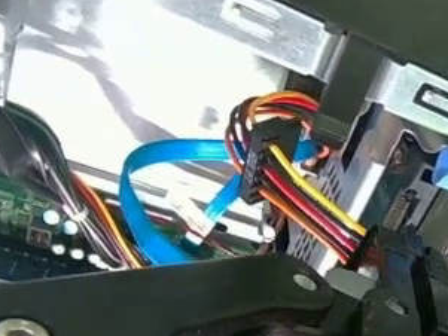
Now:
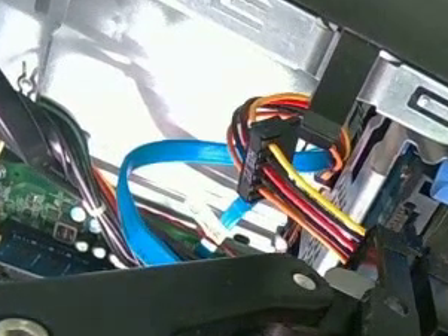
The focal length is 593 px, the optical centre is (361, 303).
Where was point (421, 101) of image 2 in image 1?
[426, 97]
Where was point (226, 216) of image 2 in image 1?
[211, 208]
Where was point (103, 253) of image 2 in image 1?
[81, 254]
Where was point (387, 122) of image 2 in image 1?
[381, 111]
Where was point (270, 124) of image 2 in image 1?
[271, 125]
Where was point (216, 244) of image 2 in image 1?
[202, 237]
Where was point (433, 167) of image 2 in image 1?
[433, 155]
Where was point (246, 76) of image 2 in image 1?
[211, 63]
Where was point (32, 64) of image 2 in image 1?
out of view
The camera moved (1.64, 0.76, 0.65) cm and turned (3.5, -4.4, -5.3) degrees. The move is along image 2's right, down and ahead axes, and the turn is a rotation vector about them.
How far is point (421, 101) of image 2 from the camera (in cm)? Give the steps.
Match in image 1: (426, 97)
Lens distortion: small
Without the rotation = (426, 97) rotated by (-3.5, 4.4, 5.3) degrees = (488, 143)
Parallax in x = 488 − 421 = 67 px
Pixels from centre = 488 − 361 = 127 px
Depth = (focal length × move right − pixels from centre × move ahead) ÷ parallax = (593 × 1.64 − 127 × 0.65) ÷ 67 = (972.52 − 82.55) ÷ 67 = 889.97 ÷ 67 = 13.3 cm
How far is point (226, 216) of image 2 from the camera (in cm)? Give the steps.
Match in image 1: (211, 208)
Lens distortion: small
Without the rotation = (211, 208) rotated by (-3.5, 4.4, 5.3) degrees = (267, 235)
Parallax in x = 267 − 226 = 41 px
Pixels from centre = 267 − 361 = -94 px
Depth = (focal length × move right − pixels from centre × move ahead) ÷ parallax = (593 × 1.64 − (-94) × 0.65) ÷ 41 = (972.52 − (-61.1)) ÷ 41 = 1033.62 ÷ 41 = 25.2 cm
